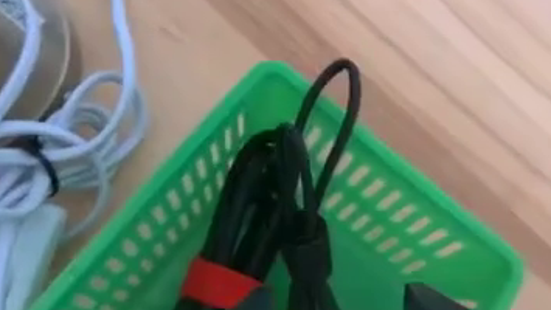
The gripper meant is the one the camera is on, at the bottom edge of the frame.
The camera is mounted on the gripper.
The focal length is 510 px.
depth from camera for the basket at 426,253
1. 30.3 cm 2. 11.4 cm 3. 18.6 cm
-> 3. 18.6 cm
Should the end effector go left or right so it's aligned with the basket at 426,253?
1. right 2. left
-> 1. right
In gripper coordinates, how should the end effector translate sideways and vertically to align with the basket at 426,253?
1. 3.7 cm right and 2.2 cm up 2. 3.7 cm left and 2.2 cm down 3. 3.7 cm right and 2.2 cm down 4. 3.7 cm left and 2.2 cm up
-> 3. 3.7 cm right and 2.2 cm down
